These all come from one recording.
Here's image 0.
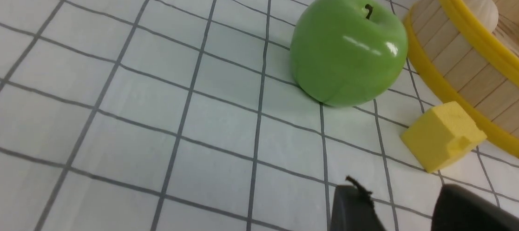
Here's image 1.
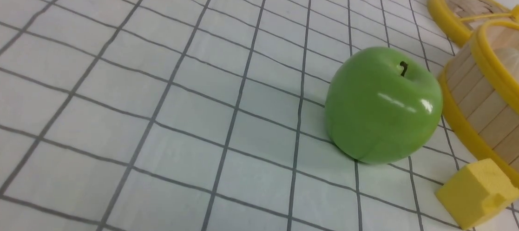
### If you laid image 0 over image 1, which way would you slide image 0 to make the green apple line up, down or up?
down

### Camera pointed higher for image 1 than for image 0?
yes

